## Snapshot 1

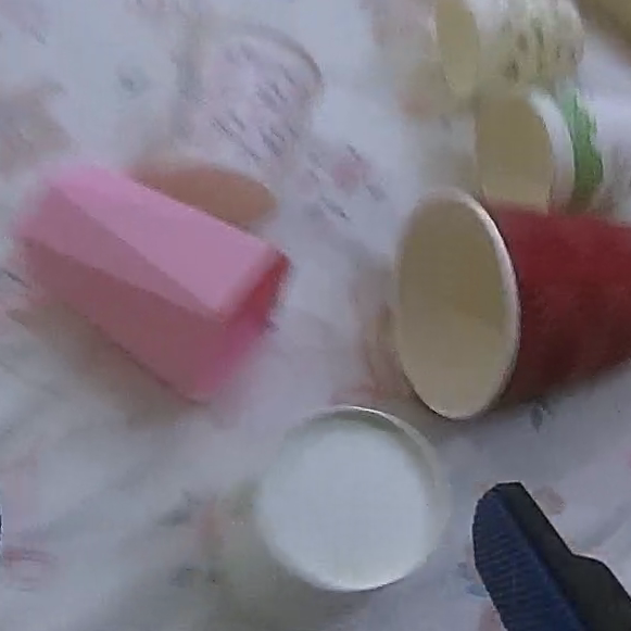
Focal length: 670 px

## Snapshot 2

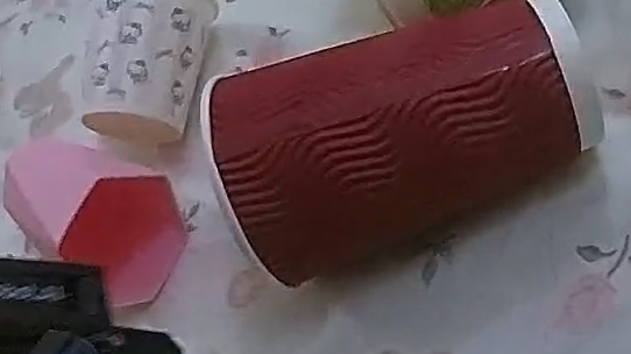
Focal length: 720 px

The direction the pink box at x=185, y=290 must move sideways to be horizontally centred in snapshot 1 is right.
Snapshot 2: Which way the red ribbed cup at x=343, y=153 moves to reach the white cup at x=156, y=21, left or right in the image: left.
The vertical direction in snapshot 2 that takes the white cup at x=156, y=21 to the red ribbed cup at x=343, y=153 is down.
